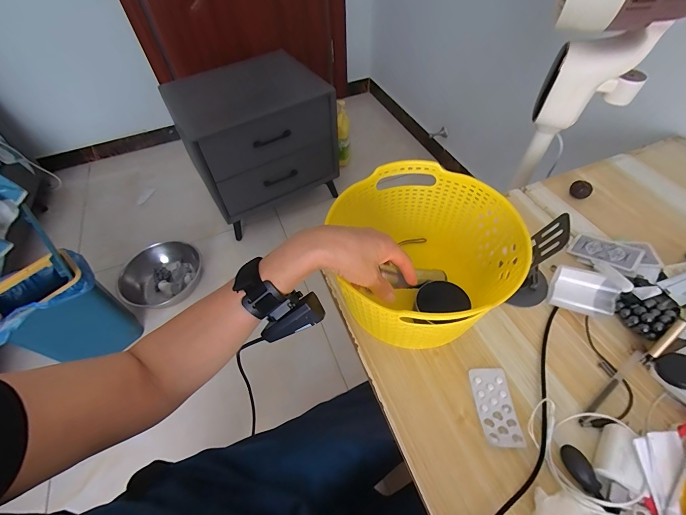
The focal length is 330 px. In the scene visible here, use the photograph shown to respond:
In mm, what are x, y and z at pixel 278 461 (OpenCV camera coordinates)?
(-84, 263, 416)

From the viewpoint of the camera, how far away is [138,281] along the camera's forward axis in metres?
1.091

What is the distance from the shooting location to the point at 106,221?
1.329 m

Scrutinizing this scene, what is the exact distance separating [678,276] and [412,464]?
17.10 inches

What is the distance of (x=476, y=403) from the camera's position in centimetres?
39.0

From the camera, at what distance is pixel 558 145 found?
2.250 ft

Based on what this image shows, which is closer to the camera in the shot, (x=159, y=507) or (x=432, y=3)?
(x=159, y=507)

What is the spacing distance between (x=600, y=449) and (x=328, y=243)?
361 mm

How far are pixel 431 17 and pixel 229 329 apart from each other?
1869mm

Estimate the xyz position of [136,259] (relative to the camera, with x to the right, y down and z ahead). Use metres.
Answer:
(-0.709, 0.009, 1.100)

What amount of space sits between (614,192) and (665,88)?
10.47 inches

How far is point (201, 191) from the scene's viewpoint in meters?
1.418

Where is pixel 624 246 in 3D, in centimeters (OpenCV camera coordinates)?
(41.8, -1.6, 49.5)

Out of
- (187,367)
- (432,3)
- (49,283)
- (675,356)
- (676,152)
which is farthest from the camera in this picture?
(432,3)

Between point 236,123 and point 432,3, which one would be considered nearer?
point 236,123

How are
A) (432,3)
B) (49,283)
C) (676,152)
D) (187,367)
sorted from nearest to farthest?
(187,367) < (676,152) < (49,283) < (432,3)

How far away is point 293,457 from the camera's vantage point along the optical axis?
421 mm

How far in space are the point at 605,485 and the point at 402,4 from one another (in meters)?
1.846

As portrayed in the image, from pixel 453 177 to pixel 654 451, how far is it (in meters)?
0.361

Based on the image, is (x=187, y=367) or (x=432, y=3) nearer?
(x=187, y=367)

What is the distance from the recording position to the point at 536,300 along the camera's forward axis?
0.469 metres

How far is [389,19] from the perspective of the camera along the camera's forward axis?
5.141ft

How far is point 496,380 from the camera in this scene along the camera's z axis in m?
0.406
